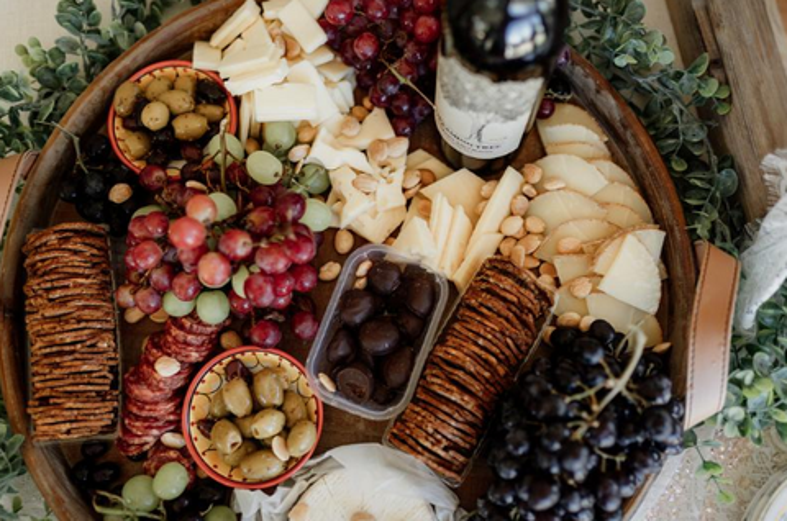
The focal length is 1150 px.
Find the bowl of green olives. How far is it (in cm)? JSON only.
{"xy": [251, 418], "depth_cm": 88.4}
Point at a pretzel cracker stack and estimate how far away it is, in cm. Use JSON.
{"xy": [473, 367], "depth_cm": 86.0}
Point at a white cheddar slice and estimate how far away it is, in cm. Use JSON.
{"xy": [497, 205], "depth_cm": 91.8}
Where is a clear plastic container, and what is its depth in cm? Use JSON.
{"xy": [335, 325], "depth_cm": 91.8}
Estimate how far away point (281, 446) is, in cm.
87.5
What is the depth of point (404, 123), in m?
0.94
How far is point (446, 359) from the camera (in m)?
0.87
